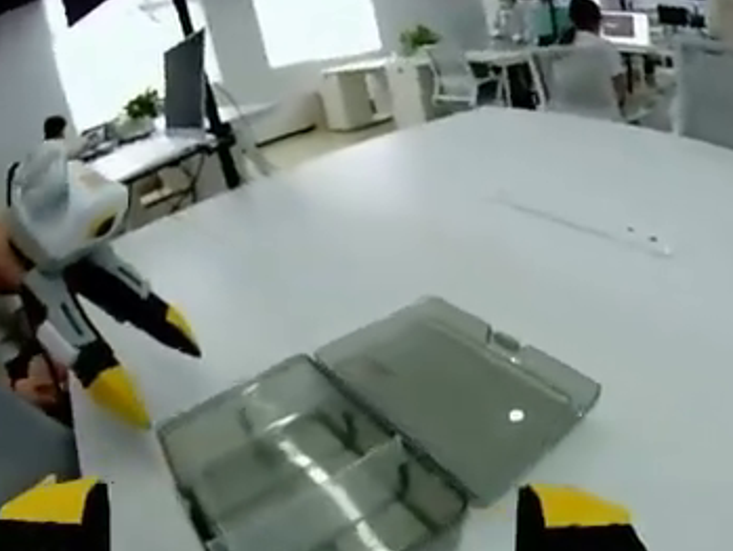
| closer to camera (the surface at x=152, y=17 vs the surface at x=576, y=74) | surface at x=576, y=74 |
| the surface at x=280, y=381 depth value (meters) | 0.3 |
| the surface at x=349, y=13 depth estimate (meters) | 4.9 |
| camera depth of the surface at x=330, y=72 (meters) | 4.6 |
